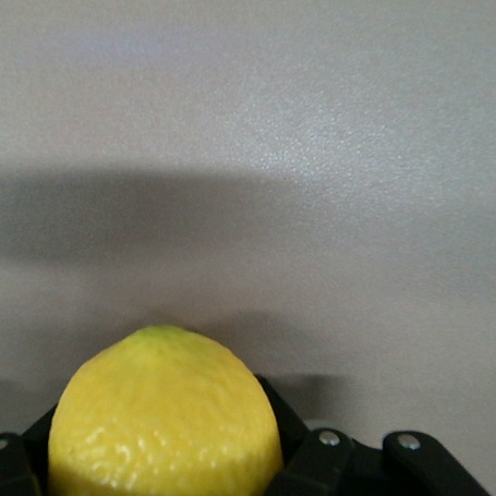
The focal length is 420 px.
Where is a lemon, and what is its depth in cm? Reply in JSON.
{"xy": [161, 414], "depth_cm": 10.1}
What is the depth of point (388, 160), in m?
0.137
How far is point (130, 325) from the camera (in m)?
0.148
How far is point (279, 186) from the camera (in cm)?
13.9
